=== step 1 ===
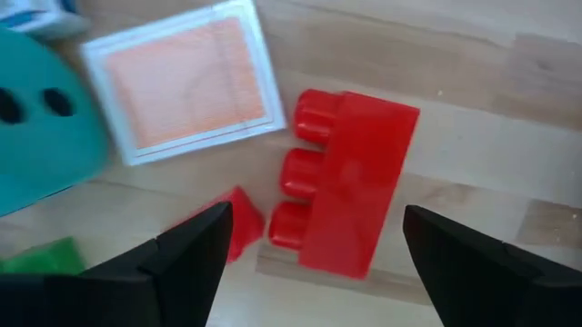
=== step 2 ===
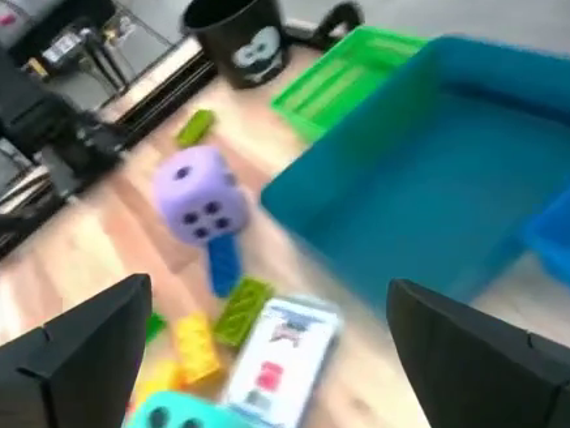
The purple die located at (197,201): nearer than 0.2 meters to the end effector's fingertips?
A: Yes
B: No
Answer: B: No
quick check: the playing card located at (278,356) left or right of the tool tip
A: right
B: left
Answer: A: right
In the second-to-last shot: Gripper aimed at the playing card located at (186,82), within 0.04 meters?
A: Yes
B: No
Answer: B: No
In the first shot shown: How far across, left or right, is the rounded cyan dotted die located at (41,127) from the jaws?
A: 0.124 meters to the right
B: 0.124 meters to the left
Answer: B: 0.124 meters to the left
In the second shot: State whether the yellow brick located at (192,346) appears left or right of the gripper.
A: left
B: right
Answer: A: left
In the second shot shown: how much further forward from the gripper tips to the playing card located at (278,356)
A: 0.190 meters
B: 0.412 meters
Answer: A: 0.190 meters
